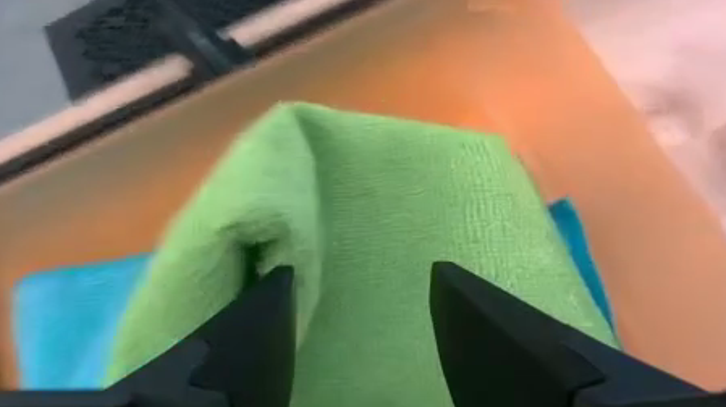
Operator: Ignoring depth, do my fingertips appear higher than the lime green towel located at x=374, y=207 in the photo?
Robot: no
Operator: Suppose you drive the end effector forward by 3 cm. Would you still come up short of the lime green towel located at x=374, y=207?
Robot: yes
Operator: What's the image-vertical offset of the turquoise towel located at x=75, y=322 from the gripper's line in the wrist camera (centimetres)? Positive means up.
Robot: -5
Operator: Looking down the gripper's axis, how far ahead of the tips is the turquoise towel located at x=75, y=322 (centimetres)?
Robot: 7
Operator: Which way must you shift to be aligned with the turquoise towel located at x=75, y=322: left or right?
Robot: left
